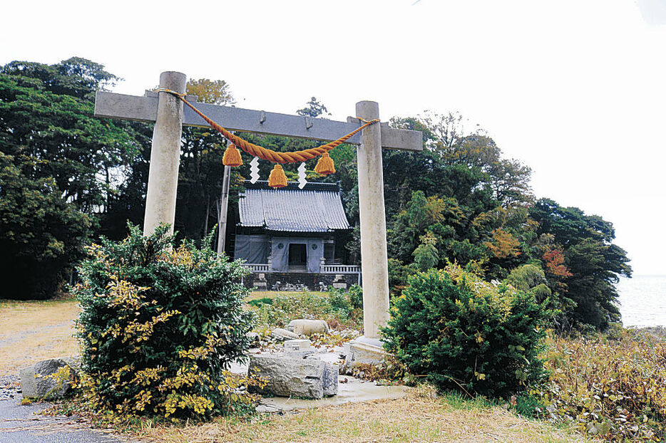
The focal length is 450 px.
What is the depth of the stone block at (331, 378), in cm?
403.9
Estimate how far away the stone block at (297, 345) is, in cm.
608.6
